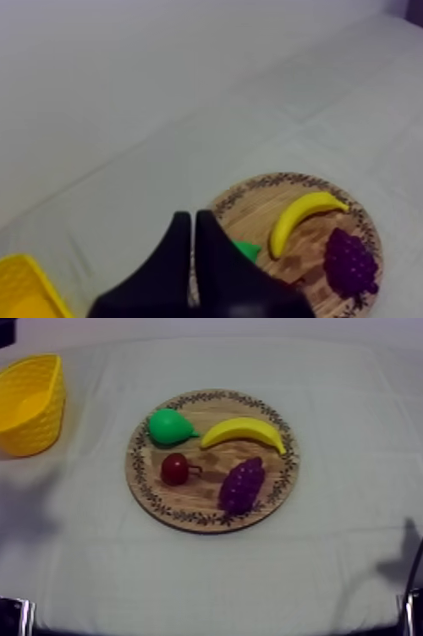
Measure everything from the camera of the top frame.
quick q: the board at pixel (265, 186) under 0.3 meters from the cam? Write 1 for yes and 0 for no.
0

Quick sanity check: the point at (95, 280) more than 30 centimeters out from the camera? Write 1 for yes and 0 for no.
1

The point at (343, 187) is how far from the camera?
It's 59.5 centimeters away.

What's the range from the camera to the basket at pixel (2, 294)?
Estimated at 44.7 centimeters.

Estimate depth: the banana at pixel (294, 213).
The depth is 53.3 centimeters.

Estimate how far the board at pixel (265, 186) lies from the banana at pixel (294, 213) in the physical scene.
It comes to 9.4 centimeters.

